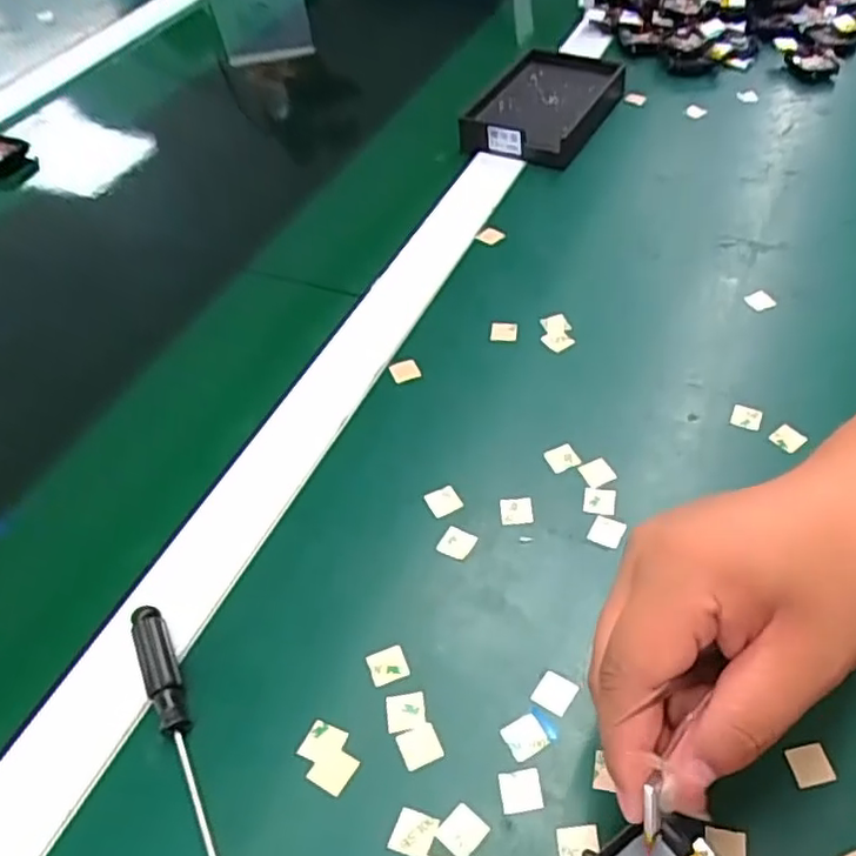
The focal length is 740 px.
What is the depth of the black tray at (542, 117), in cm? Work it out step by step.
Edge pixels: (465, 112), (612, 111)
Actual span ≈ 11.8 cm
Span in the image = √((612 − 465)² + (112 − 111)²) = 147 px
Depth = focal length × actual span ÷ span in the image = 740 × 11.8 ÷ 147 = 59.4 cm
